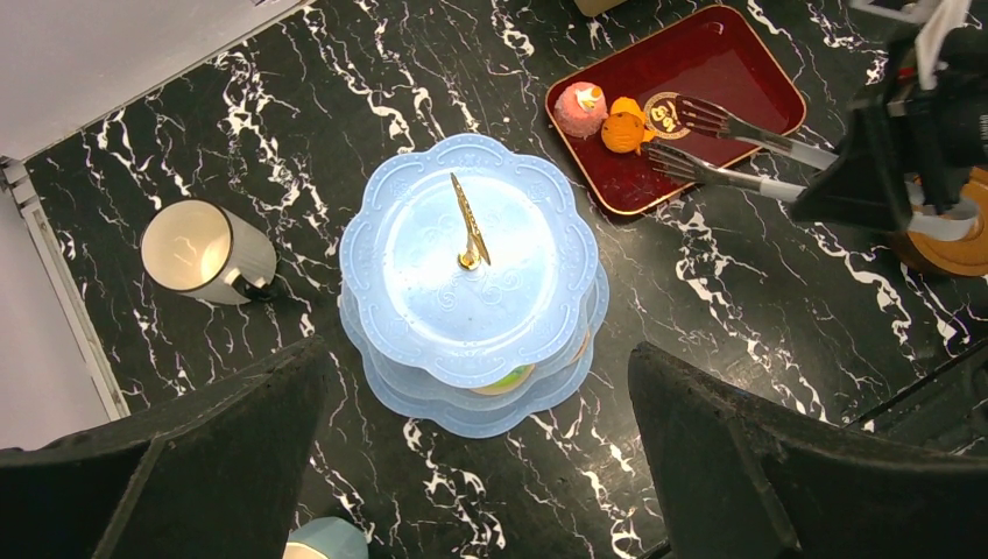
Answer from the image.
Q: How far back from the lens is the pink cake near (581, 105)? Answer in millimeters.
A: approximately 517 millimeters
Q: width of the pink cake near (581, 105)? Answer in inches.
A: approximately 2.0 inches
